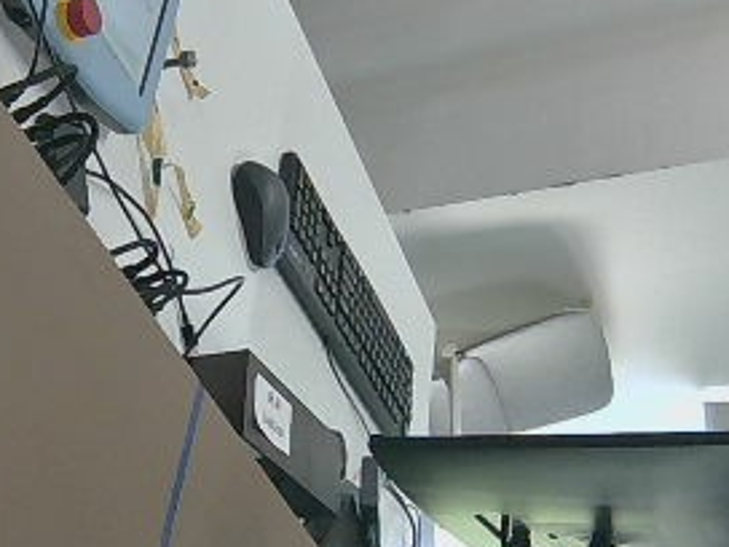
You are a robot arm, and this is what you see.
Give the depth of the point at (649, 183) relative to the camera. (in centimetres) ~243.2 centimetres.
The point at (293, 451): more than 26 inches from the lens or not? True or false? True.
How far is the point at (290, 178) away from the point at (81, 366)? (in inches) ~26.1 inches.
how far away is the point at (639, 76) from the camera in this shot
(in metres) ~2.523 metres.
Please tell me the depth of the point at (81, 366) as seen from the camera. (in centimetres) ~72.2 centimetres.
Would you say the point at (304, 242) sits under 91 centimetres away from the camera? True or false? False.
